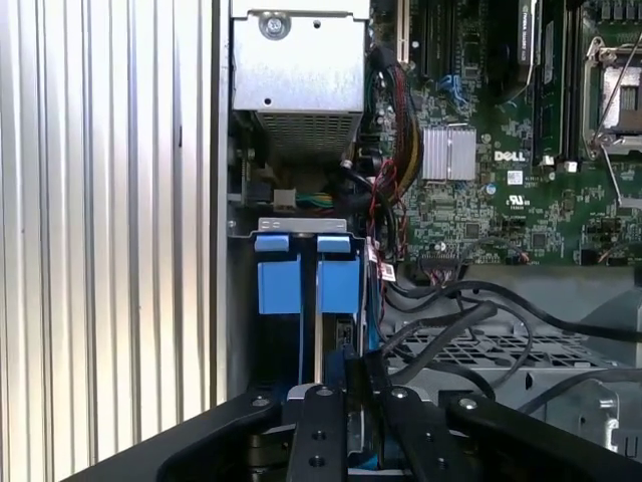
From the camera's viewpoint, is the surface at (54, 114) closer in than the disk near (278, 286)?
No
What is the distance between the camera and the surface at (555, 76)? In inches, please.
Depth: 12.4 in.
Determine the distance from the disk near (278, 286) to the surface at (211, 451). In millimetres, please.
roughly 116 mm
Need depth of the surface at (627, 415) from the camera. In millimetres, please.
About 206 mm.
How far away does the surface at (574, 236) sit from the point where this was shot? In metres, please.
The surface at (574, 236) sits about 0.342 m away.
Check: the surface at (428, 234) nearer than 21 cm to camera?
No
